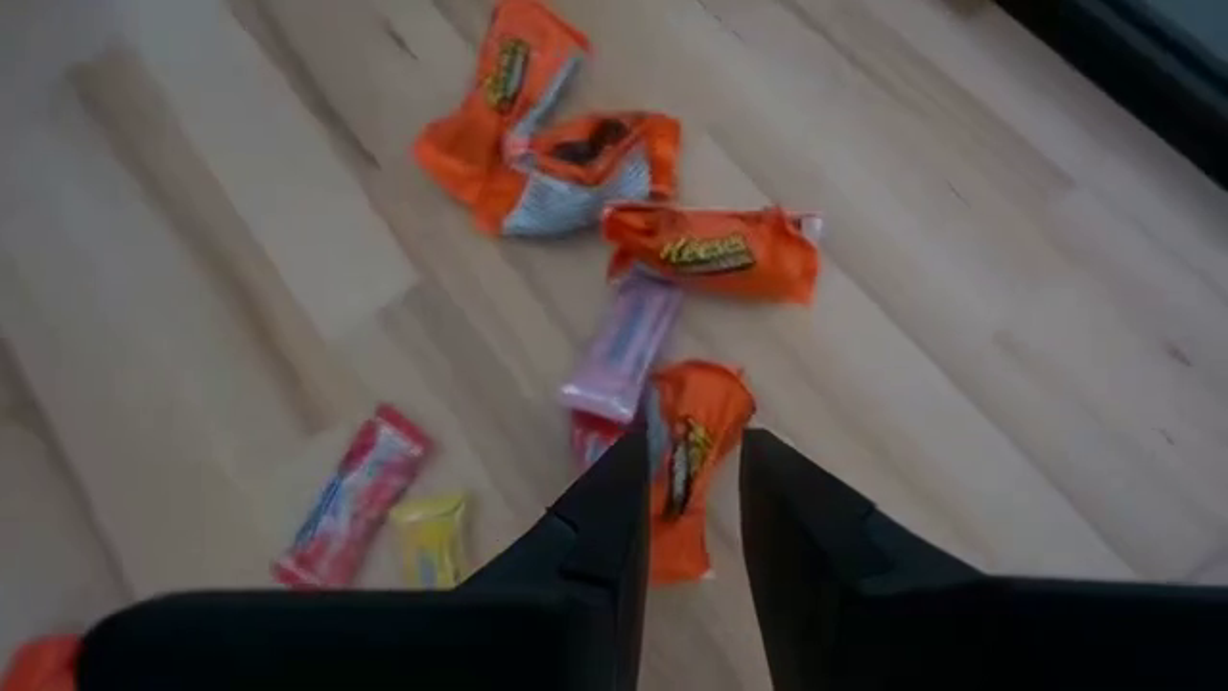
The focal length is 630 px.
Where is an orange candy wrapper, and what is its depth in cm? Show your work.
Pixel: (726, 252)
Endpoints: (613, 242), (819, 257)
Span in the image = sqrt((819 - 613)**2 + (257 - 242)**2) = 207 px
True span ~ 7.1 cm
Depth = focal length * true span / span in the image = 630 * 7.1 / 207 = 21.6 cm
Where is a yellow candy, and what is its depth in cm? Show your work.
Pixel: (428, 517)
Endpoints: (400, 541), (461, 541)
Span in the image = 461 - 400 = 61 px
True span ~ 2.0 cm
Depth = focal length * true span / span in the image = 630 * 2.0 / 61 = 20.7 cm
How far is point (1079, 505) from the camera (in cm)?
19.7
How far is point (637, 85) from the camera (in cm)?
24.7
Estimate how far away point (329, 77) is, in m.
0.253
